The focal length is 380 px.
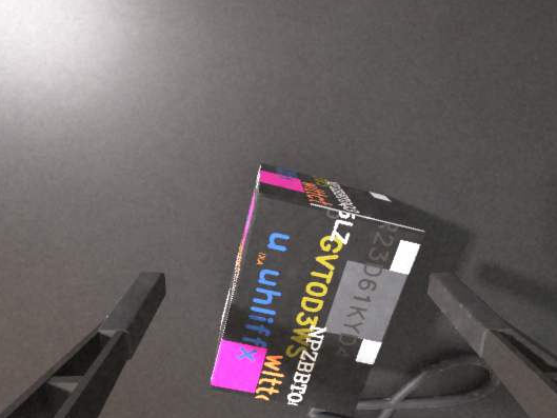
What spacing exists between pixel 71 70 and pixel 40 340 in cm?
11.9

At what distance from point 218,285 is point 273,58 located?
0.317 ft

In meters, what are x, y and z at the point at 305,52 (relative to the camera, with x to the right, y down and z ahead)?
(0.010, -0.058, 0.141)

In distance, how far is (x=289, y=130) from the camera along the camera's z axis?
5.87 inches

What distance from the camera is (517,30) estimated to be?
141 millimetres

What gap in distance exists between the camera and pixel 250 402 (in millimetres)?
188

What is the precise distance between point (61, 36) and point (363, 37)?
10.8 cm

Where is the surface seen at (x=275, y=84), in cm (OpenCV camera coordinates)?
(-0.1, -4.7, 14.4)

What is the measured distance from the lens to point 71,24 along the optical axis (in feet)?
0.445

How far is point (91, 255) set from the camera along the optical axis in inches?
6.38

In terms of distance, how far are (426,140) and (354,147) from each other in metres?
0.029

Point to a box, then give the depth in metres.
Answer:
(312,291), 0.118 metres

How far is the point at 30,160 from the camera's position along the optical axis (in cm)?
14.9

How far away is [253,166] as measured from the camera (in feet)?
0.502

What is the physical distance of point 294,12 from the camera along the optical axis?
13.7cm
